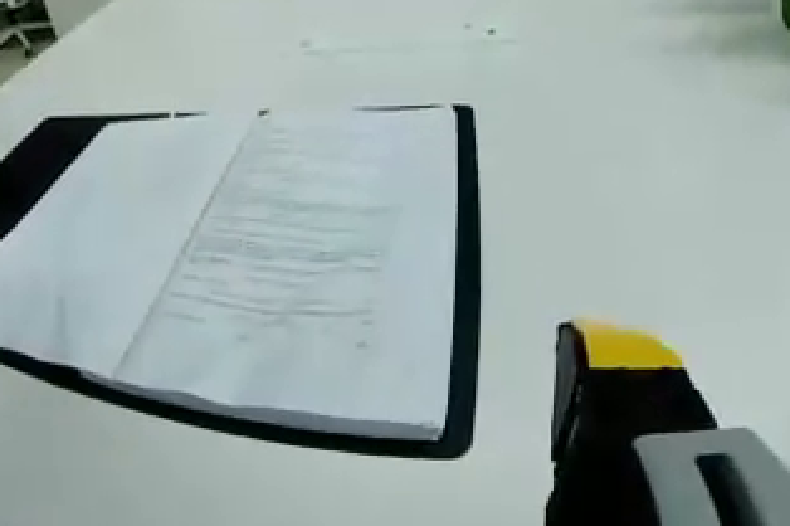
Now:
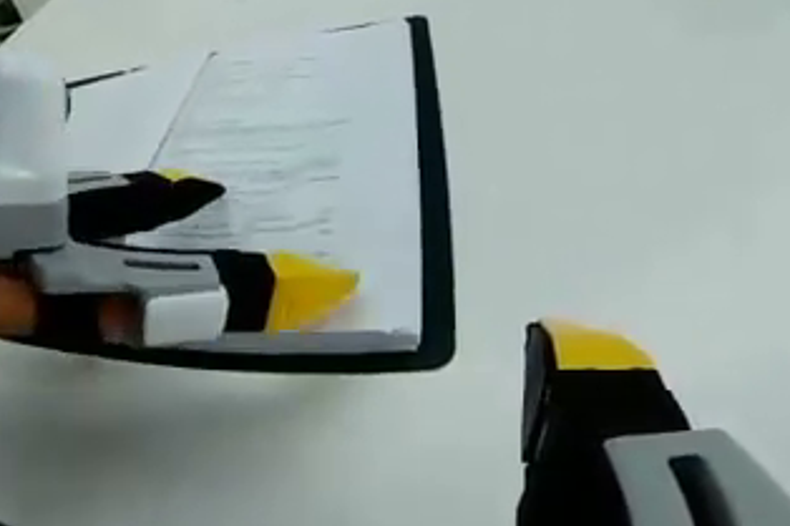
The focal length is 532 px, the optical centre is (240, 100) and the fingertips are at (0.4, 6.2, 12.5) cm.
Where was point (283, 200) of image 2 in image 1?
[326, 284]
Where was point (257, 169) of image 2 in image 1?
[303, 248]
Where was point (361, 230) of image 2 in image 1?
[399, 325]
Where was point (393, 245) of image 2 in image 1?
[426, 343]
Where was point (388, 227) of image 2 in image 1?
[423, 325]
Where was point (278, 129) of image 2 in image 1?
[324, 209]
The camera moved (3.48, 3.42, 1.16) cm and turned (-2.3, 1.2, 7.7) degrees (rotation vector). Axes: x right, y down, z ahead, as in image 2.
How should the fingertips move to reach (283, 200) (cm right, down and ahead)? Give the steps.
Match in image 1: (326, 284)
Lens distortion: too large to triangulate
Depth by eye: about 30.2 cm
Right of the camera = (x - centre x) * depth / focal length = (283 - 240) * 30.2 / 532 = 2.4 cm
Down from the camera = (y - centre y) * depth / focal length = (200 - 100) * 30.2 / 532 = 5.7 cm
From the fingertips = (right, down, depth) - fingertips = (2.4, 5.7, 30.2) - (0.4, 6.2, 12.5) = (2.0, -0.5, 17.7) cm
If I closed now, would that point be between the fingertips? no
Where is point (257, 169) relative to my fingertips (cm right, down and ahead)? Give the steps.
Match in image 1: (303, 248)
Lens distortion: small
Without the rotation = (303, 248) rotated by (2.3, -1.2, -7.7) degrees = (309, 216)
Disparity in x = 309 - 257 = 52 px
Pixels from centre = 309 - 240 = 69 px
Depth = (focal length * move right - pixels from centre * move ahead) / disparity = (532 * 3.48 - 69 * 1.16) / 52 = (1851.36 - 80.04) / 52 = 1771.32 / 52 = 34.1 cm
Right of the camera = (x - centre x) * depth / focal length = (257 - 240) * 34.1 / 532 = 1.1 cm
Down from the camera = (y - centre y) * depth / focal length = (169 - 100) * 34.1 / 532 = 4.4 cm
From the fingertips = (right, down, depth) - fingertips = (1.1, 4.4, 34.1) - (0.4, 6.2, 12.5) = (0.7, -1.8, 21.6) cm
If I closed now, would that point be between the fingertips? no
